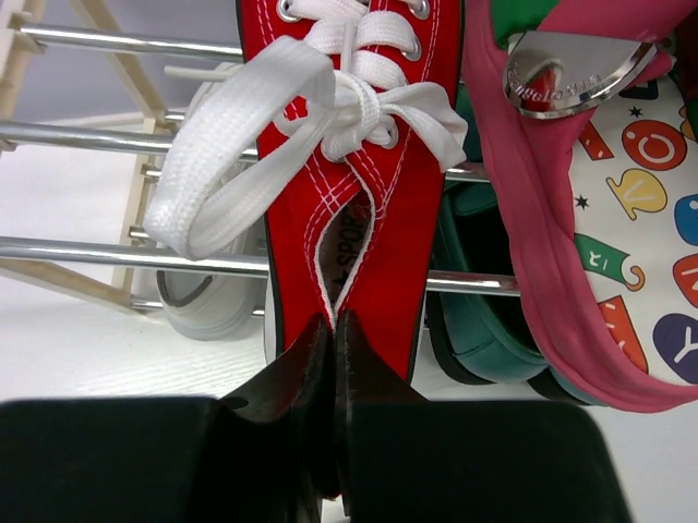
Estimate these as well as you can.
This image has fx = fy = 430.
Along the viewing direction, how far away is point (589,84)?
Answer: 14.5 centimeters
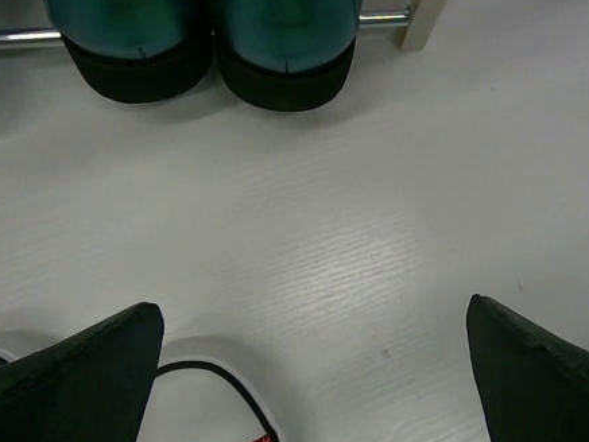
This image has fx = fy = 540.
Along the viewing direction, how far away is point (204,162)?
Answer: 31.4 centimeters
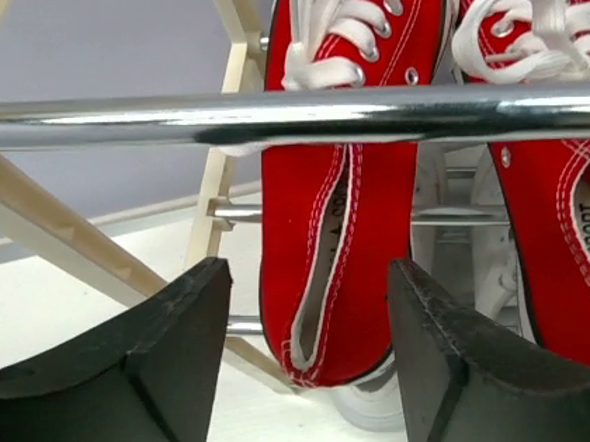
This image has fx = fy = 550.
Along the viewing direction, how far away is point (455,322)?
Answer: 9.3 centimeters
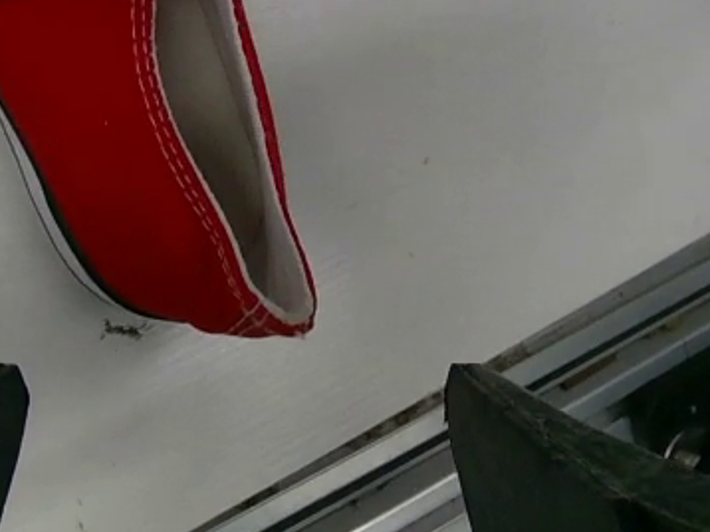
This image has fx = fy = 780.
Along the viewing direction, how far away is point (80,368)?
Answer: 22.1 centimeters
